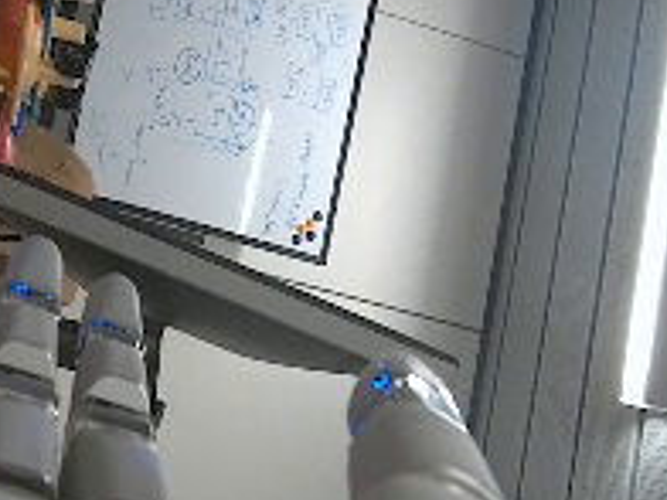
(1) How far from the camera would you say the point at (552, 141) is?
Solution: 2.54 meters
(2) Is the point at (216, 22) nearer to the point the photo was taken from than the point at (481, 86)?
Solution: Yes
(3) In this photo, does the point at (222, 369) lie less than 5 meters from the point the shot was taken from?
Solution: Yes
(4) Give me the depth of the point at (498, 117).
Solution: 2.69 meters
